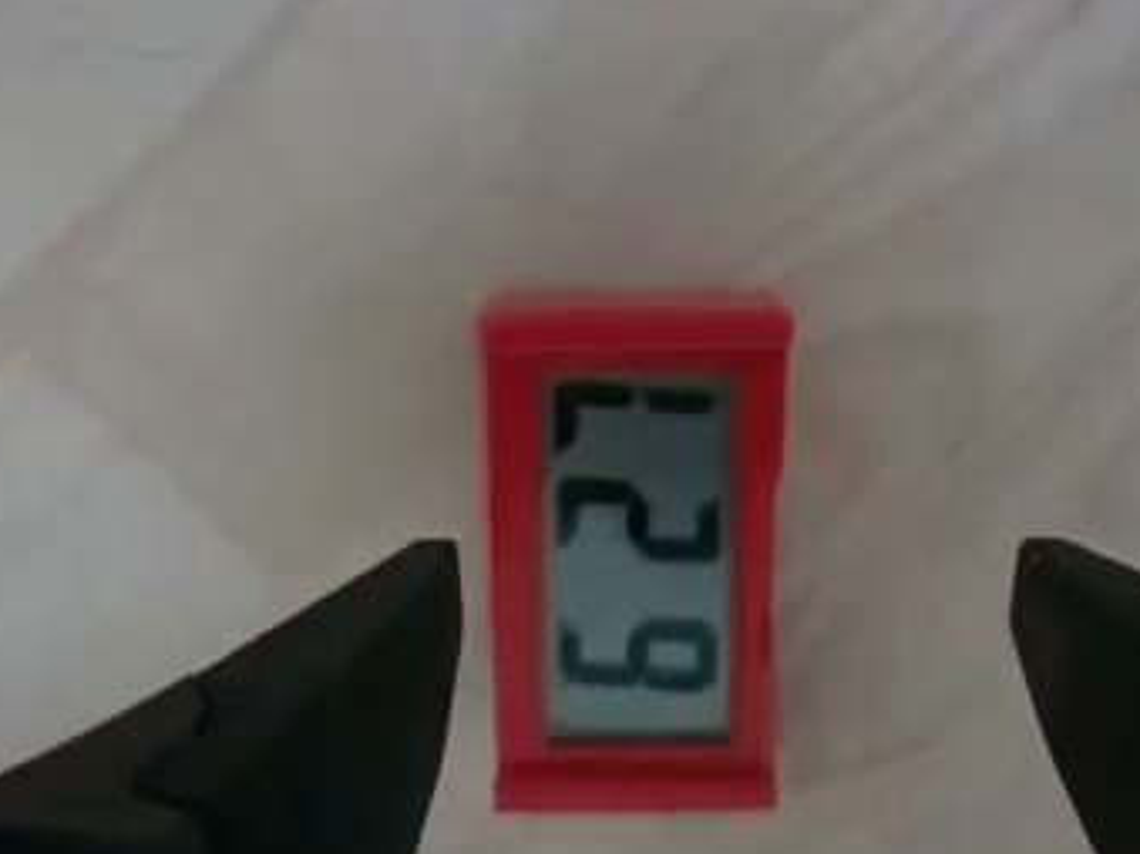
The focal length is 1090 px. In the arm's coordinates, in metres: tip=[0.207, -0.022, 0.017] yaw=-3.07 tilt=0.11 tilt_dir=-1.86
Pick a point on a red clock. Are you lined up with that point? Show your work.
Red clock: pixel (630, 549)
Going straight down, the gripper lands at: (717, 527)
Offset right in the picture: about -0.010 m
Offset up in the picture: about -0.002 m
Picture right, in the arm's axes = (cos(yaw), sin(yaw)) = (cos(-3.07), sin(-3.07)) = (-0.997, -0.072)
Picture up, in the arm's axes = (-sin(yaw), cos(yaw)) = (0.072, -0.997)
Move = offset right * picture right + offset up * picture up = -0.010 * (-0.997, -0.072) + (-0.002) * (0.072, -0.997) = (0.010, 0.003) m
Target = tip + move = (0.207, -0.022) + (0.010, 0.003) = (0.217, -0.019) m
Distance to move = sqrt(0.010^2 + 0.003^2) = 0.010 m
Lined up (within 0.02 m)? 0.010 < 0.02, so yes
